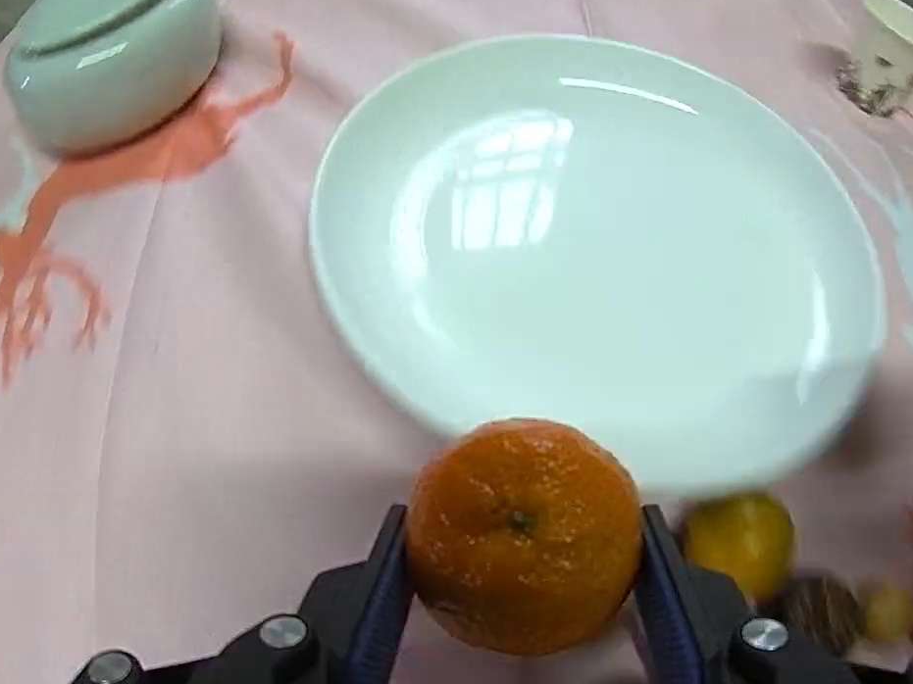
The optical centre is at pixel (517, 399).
In centimeters, what is the displacement from the camera's optical center to the white jar? Use the axes x right, y up, z backward.
(-20.3, 16.5, -22.2)
